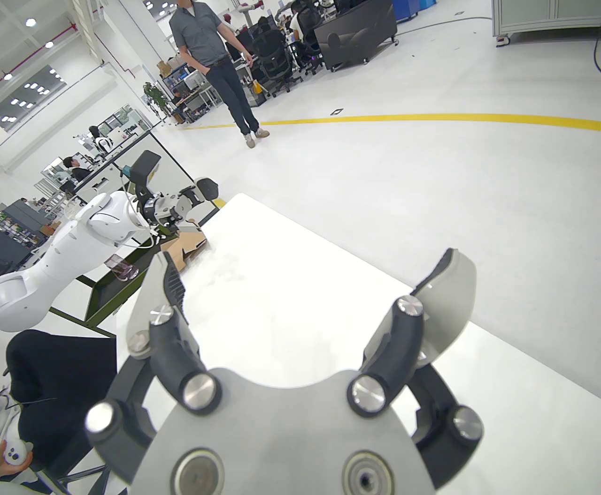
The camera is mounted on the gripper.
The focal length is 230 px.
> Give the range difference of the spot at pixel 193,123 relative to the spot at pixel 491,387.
4.916m
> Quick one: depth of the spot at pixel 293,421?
0.053m
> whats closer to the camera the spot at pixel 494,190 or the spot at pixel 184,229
the spot at pixel 184,229
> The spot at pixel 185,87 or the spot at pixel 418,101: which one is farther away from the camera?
the spot at pixel 185,87
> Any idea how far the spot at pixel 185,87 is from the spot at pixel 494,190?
6.159m
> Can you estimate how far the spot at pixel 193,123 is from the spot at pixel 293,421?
6.209m
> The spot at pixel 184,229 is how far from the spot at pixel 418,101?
2.298m
